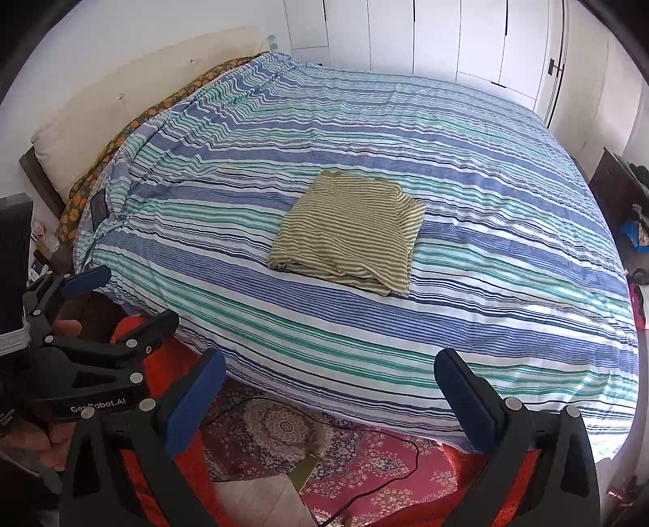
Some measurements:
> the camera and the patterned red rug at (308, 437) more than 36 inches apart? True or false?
False.
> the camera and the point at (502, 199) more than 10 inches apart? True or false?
True.
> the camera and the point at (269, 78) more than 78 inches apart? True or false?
False.
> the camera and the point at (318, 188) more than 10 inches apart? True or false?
True.
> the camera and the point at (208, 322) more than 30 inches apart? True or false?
False.
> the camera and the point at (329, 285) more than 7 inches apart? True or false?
True.
